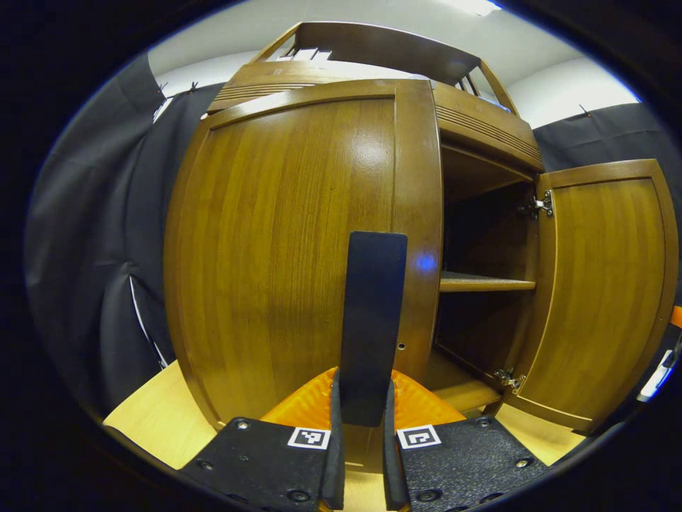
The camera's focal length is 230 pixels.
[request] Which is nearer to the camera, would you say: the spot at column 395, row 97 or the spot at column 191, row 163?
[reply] spot at column 395, row 97
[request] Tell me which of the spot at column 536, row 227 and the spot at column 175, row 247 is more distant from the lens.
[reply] spot at column 536, row 227
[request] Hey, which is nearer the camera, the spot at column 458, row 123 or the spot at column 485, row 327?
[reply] spot at column 458, row 123
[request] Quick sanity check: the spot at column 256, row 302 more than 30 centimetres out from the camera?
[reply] No.
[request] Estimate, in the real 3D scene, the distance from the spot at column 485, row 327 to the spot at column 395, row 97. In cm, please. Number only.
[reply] 50.4
